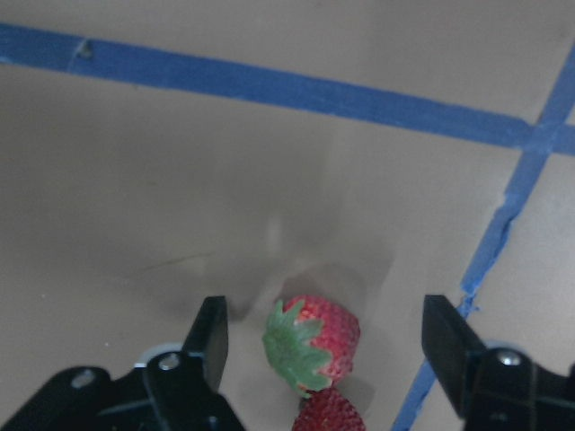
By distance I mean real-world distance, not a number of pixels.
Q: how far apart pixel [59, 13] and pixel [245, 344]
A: Best guess: 122 millimeters.
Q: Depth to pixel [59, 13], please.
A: Looks like 104 millimeters.
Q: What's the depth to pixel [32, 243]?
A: 132 millimeters from the camera.
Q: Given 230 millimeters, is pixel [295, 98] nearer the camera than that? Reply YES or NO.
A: YES
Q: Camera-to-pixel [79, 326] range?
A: 149 millimeters or so.
